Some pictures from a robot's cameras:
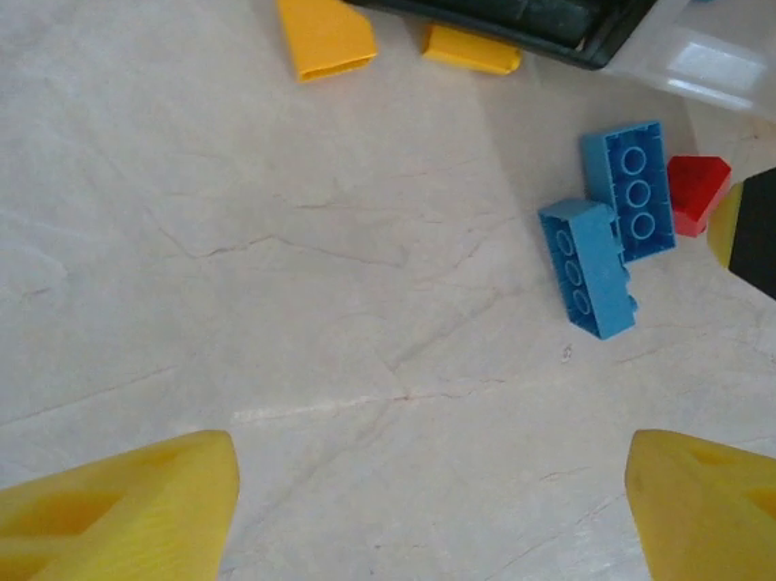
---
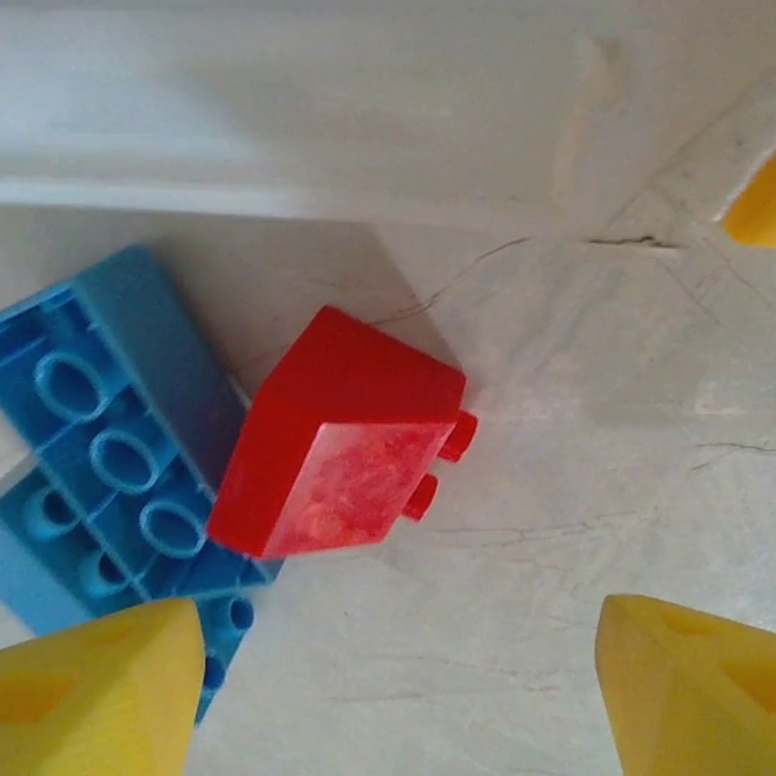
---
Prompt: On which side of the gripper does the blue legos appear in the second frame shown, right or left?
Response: left

